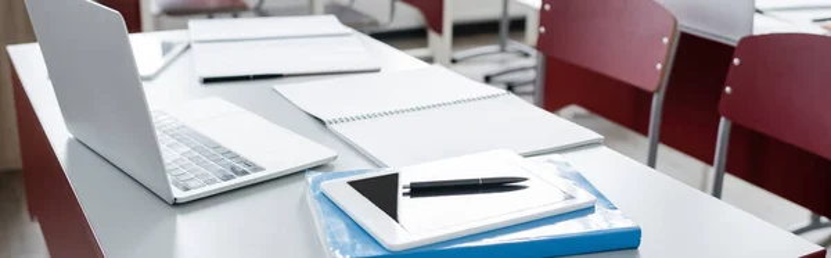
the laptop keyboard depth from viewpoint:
1.46 m
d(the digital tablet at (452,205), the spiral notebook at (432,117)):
0.33 m
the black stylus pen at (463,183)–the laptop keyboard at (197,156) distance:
0.31 m
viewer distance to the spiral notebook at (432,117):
1.62 m
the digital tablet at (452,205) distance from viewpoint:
1.30 m
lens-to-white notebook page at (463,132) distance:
1.57 m
